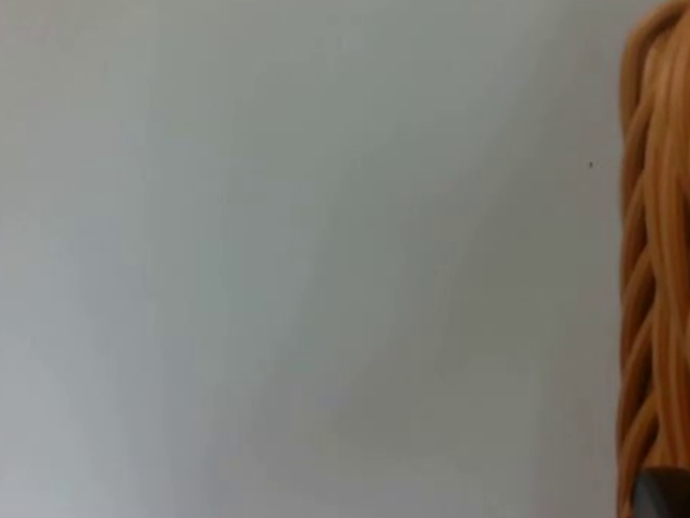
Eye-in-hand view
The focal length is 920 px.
What distance separates the point at (84, 458) from the camera?
Answer:
About 0.24 metres.
What distance separates the point at (160, 476) from the camera?
Answer:
About 0.25 metres.
What distance separates the point at (535, 394) from the camera?
Answer:
About 0.29 metres.
What distance separates the point at (57, 279) from the camera?
Answer:
About 0.23 metres.
